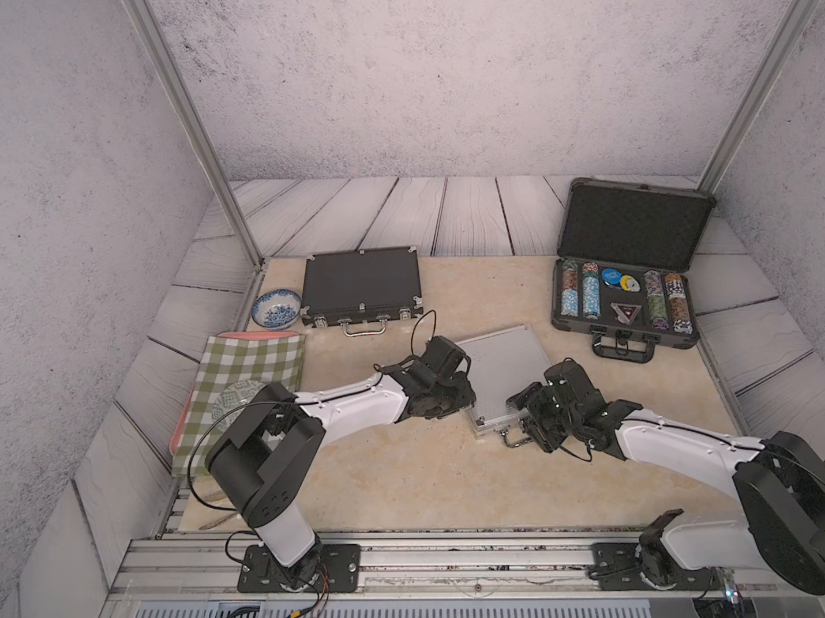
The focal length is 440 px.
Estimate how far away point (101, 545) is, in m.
0.71
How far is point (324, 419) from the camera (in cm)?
49.5
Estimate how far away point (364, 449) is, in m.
0.89
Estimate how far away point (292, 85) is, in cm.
90.7
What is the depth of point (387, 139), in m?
1.00
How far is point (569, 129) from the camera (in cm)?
98.6
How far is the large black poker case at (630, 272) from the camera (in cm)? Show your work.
Physical size ≈ 42.6 cm
Edge pixels: (618, 361), (642, 183)
Size in pixels = √((642 − 618)² + (361 − 183)²) = 180 px
Depth = focal length × physical size ÷ size in pixels = 440 × 42.6 ÷ 180 = 104.1 cm
